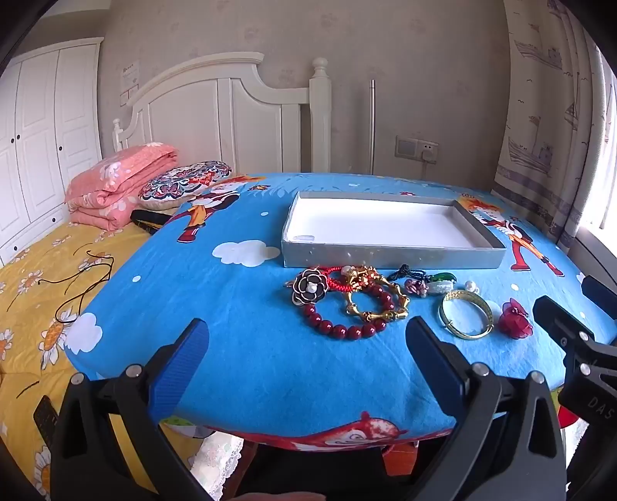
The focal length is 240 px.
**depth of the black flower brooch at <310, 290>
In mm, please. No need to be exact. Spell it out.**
One hundred ninety-six millimetres.

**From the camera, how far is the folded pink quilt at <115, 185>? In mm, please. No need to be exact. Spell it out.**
Seven hundred twenty millimetres.

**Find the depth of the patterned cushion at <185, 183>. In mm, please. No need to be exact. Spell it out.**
Six hundred seventy-two millimetres.

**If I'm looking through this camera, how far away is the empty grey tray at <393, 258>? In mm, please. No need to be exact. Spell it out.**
Two hundred forty-six millimetres.

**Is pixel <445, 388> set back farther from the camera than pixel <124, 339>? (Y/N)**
N.

